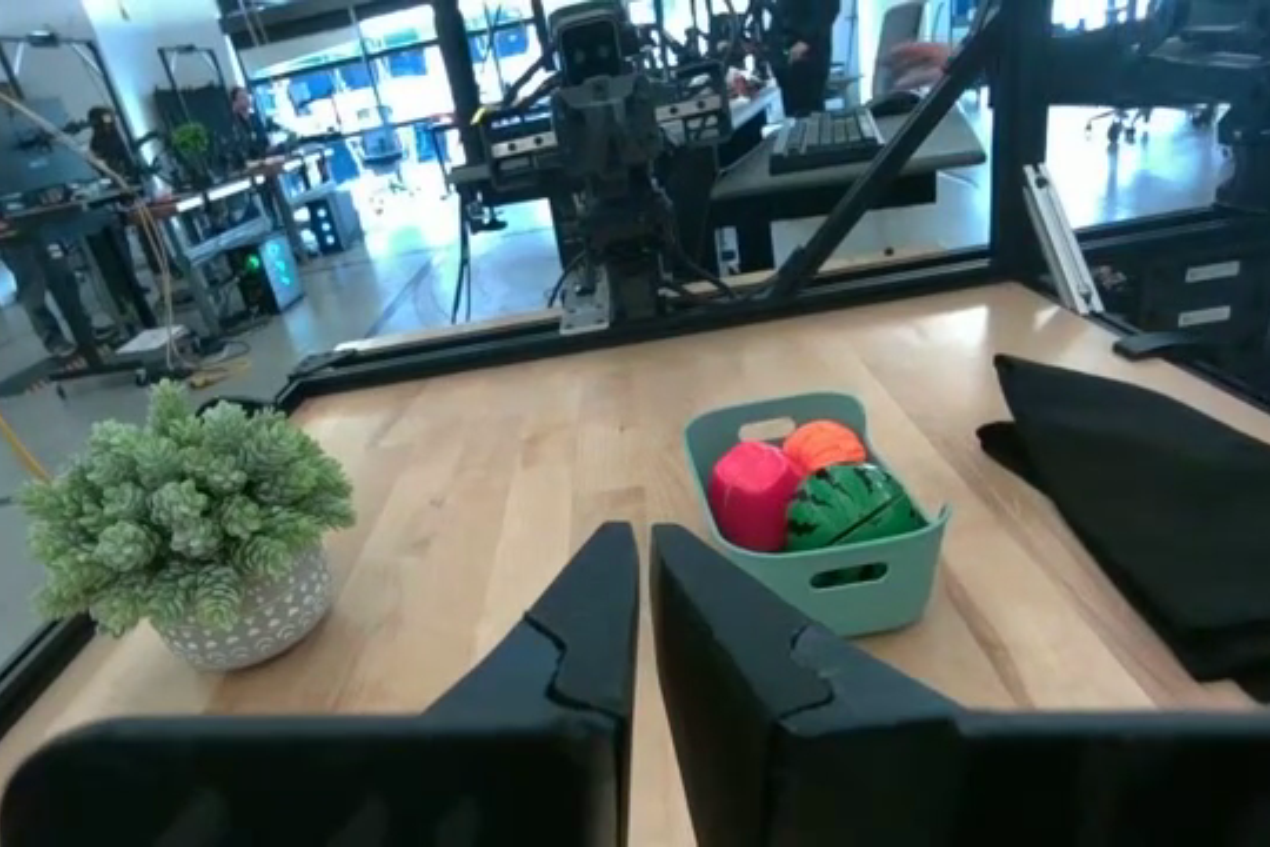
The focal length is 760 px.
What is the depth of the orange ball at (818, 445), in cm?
40.7
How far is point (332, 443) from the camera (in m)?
0.690
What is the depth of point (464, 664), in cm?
39.0
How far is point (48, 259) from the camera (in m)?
3.732
